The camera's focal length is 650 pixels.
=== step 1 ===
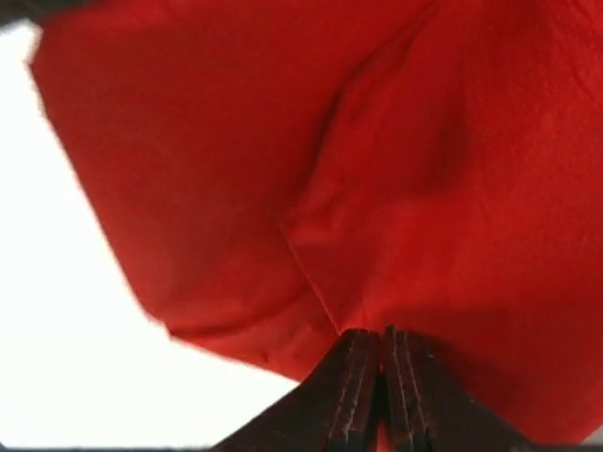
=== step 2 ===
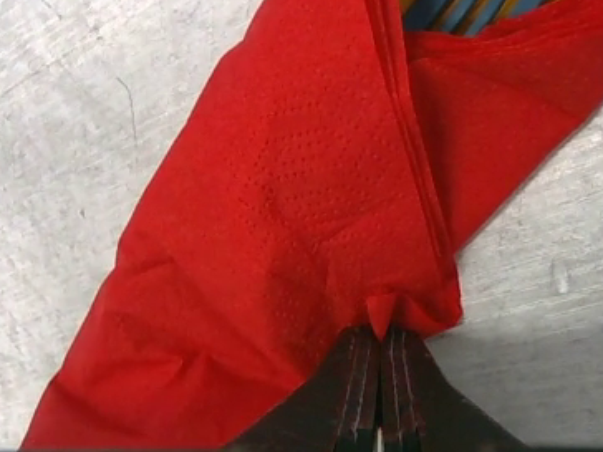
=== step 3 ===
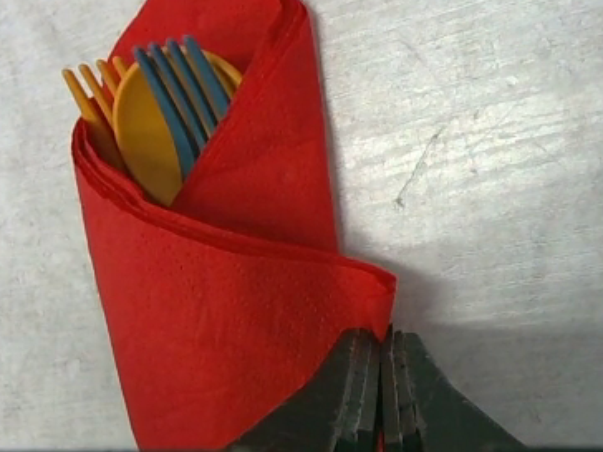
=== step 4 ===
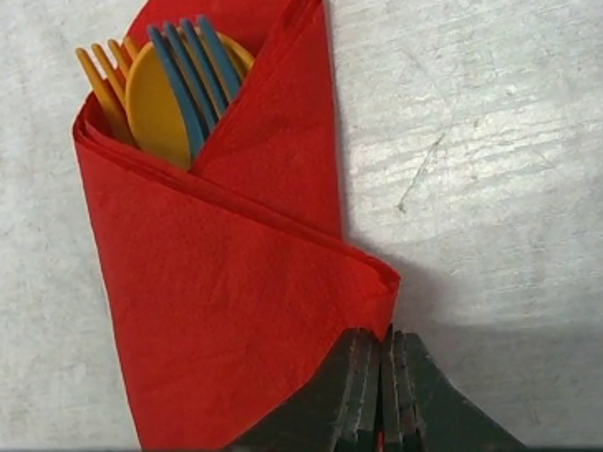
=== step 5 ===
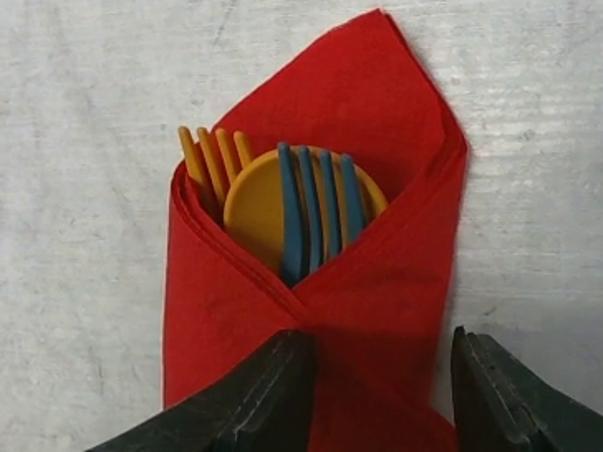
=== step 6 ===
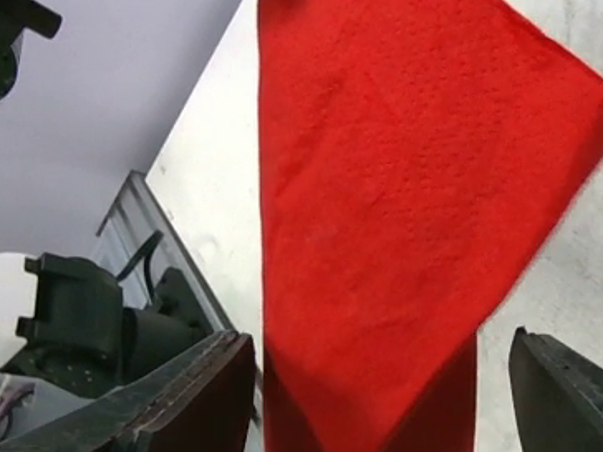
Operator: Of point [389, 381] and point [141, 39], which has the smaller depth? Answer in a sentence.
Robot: Of point [389, 381] and point [141, 39], the one in front from the camera's view is point [389, 381].
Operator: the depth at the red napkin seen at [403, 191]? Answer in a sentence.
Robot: The camera's distance to the red napkin seen at [403, 191] comes out to 109 millimeters.
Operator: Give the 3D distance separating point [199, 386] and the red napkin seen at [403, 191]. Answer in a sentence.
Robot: The real-world distance between point [199, 386] and the red napkin seen at [403, 191] is approximately 47 millimeters.
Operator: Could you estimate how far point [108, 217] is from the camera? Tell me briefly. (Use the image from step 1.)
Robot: The range from the camera to point [108, 217] is 121 millimeters.
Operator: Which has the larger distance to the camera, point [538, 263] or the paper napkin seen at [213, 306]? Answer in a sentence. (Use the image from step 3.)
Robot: Of point [538, 263] and the paper napkin seen at [213, 306], the camera is farther from the paper napkin seen at [213, 306].
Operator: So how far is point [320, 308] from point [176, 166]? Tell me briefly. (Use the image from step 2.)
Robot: The straight-line distance between point [320, 308] and point [176, 166] is 44 millimeters.
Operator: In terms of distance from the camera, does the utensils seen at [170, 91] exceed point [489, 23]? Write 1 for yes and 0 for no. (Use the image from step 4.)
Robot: 1
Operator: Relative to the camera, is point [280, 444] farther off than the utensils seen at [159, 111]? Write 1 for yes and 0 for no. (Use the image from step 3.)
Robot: 0
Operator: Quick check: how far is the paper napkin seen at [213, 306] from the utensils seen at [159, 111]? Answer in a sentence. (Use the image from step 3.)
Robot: Measured in 3D, the distance from the paper napkin seen at [213, 306] to the utensils seen at [159, 111] is 50 millimeters.
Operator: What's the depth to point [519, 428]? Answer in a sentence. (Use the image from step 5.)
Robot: Relative to the camera, point [519, 428] sits at a depth of 84 millimeters.
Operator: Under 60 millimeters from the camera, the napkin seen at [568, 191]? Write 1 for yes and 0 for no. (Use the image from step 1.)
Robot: 0
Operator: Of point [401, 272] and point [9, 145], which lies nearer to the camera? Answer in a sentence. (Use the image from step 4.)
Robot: Between point [401, 272] and point [9, 145], the one closer to the camera is point [401, 272].
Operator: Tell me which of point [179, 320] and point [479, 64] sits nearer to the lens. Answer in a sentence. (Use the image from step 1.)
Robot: The nearer to the camera, of point [179, 320] and point [479, 64], is point [479, 64].
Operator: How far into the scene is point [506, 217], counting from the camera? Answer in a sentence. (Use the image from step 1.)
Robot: From where the picture was taken, point [506, 217] is about 117 millimeters away.
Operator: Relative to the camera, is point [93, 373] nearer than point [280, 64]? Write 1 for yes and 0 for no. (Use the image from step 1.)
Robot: 0
